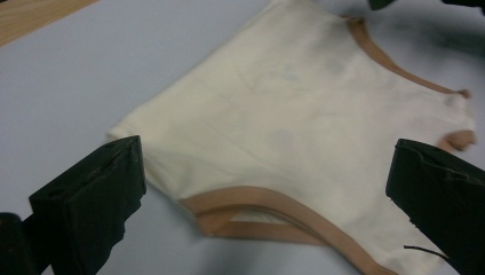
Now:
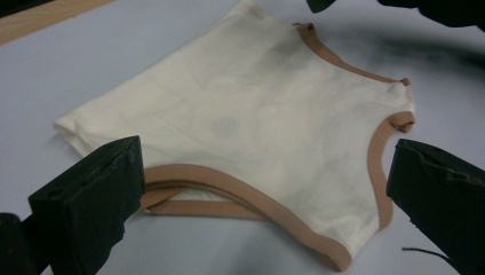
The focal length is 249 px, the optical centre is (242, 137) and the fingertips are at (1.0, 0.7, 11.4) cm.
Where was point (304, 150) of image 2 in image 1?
[363, 170]
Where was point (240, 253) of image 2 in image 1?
out of view
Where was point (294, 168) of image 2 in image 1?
[353, 191]
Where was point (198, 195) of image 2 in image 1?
[258, 216]
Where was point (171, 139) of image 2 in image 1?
[225, 152]
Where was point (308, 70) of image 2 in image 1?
[360, 74]
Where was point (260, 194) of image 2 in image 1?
[321, 219]
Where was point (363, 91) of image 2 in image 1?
[420, 102]
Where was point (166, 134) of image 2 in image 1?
[220, 147]
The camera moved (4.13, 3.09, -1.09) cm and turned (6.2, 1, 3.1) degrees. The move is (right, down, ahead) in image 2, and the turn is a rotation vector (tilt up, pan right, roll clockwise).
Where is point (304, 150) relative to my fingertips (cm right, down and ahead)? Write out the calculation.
In image 1: (363, 170)
Lens distortion: small
Without the rotation = (363, 170) rotated by (-6.2, -1, -3.1) degrees = (362, 191)
Shift in x = 362 − 304 = 58 px
Pixels from centre = 362 − 242 = 120 px
Depth = (focal length × move right − pixels from centre × move ahead) / shift = (249 × 4.13 − 120 × (-1.09)) / 58 = (1028.37 − (-130.8)) / 58 = 1159.17 / 58 = 20.0 cm
Right of the camera = (x − centre x) × depth / focal length = (304 − 242) × 20.0 / 249 = 5.0 cm
Down from the camera = (y − centre y) × depth / focal length = (150 − 137) × 20.0 / 249 = 1.0 cm
Offset = (right, down, depth) − fingertips = (5.0, 1.0, 20.0) − (1.0, 0.7, 11.4) = (4.0, 0.3, 8.6) cm
If I closed now, would that point be between the fingertips? no
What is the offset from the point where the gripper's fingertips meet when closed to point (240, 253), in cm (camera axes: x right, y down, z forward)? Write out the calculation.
In image 1: out of view, so can't triangulate
Estimated depth ≈ 14.8 cm
Right of the camera = (x − centre x) × depth / focal length = (240 − 242) × 14.8 / 249 = -0.1 cm
Down from the camera = (y − centre y) × depth / focal length = (253 − 137) × 14.8 / 249 = 6.9 cm
Offset = (right, down, depth) − fingertips = (-0.1, 6.9, 14.8) − (1.0, 0.7, 11.4) = (-1.1, 6.2, 3.4) cm
If I closed now, would that point be between the fingertips? no
